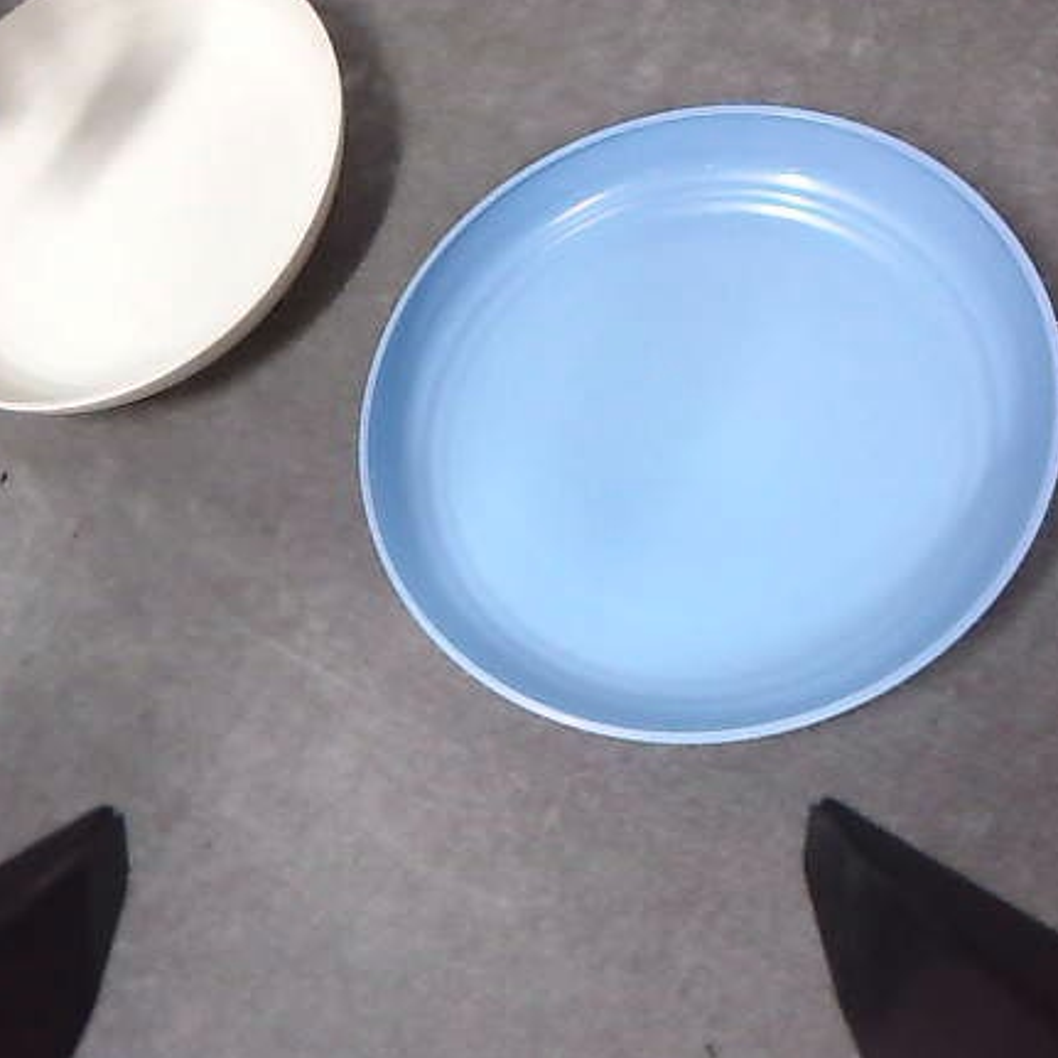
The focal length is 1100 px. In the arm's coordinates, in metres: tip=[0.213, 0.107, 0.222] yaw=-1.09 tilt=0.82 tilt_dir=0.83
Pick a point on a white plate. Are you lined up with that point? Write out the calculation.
White plate: pixel (79, 256)
Where the gripper would land, going straight down: (711, 951)
Offset right in the picture ≈ -0.218 m
Offset up in the picture ≈ 0.252 m
Picture right, in the arm's axes = (cos(yaw), sin(yaw)) = (cos(-1.09), sin(-1.09)) = (0.462, -0.887)
Picture up, in the arm's axes = (-sin(yaw), cos(yaw)) = (0.887, 0.462)
Move = offset right × picture right + offset up × picture up = -0.218 × (0.462, -0.887) + 0.252 × (0.887, 0.462) = (0.123, 0.310) m
Target = tip + move = (0.213, 0.107) + (0.123, 0.310) = (0.336, 0.417) m
Length of the move = √(0.123² + 0.310²) = 0.334 m
Lined up (within 0.02 m)? 0.334 ≥ 0.02, so no
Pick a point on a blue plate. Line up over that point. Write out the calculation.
Blue plate: pixel (710, 428)
Where the gripper would land, going straight down: (711, 951)
Offset right in the picture ≈ 0.012 m
Offset up in the picture ≈ 0.151 m
Picture right, in the arm's axes = (cos(yaw), sin(yaw)) = (cos(-1.09), sin(-1.09)) = (0.462, -0.887)
Picture up, in the arm's axes = (-sin(yaw), cos(yaw)) = (0.887, 0.462)
Move = offset right × picture right + offset up × picture up = 0.012 × (0.462, -0.887) + 0.151 × (0.887, 0.462) = (0.139, 0.059) m
Target = tip + move = (0.213, 0.107) + (0.139, 0.059) = (0.352, 0.166) m
Length of the move = √(0.139² + 0.059²) = 0.151 m
Lined up already (within 0.02 m)? 0.151 ≥ 0.02, so no
